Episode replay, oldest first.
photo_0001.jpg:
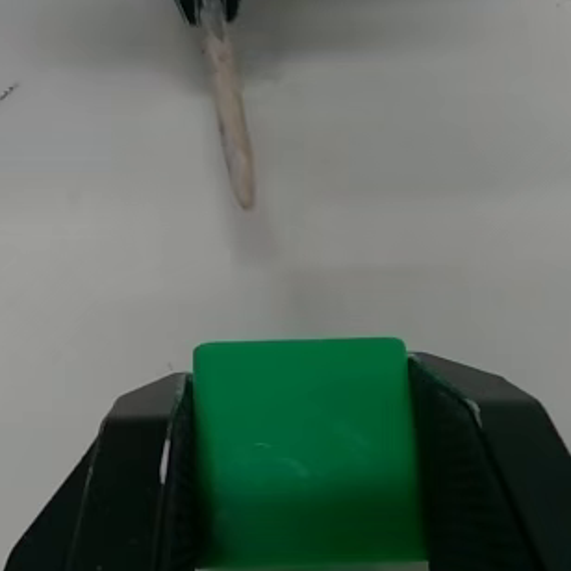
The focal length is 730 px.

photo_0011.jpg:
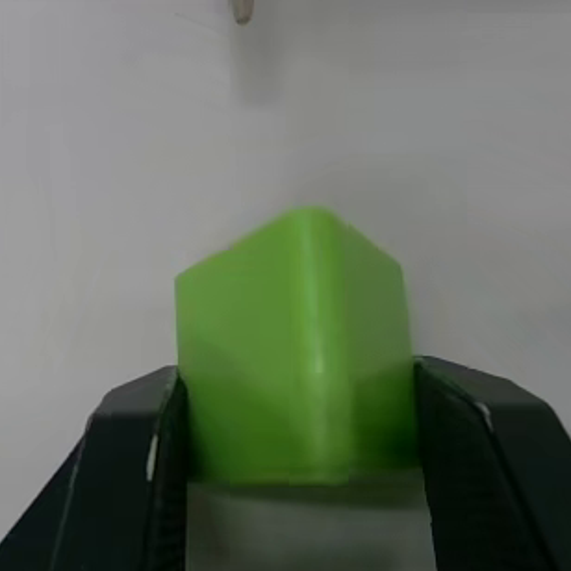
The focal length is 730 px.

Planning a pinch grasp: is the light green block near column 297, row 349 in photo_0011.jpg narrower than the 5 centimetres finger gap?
Yes
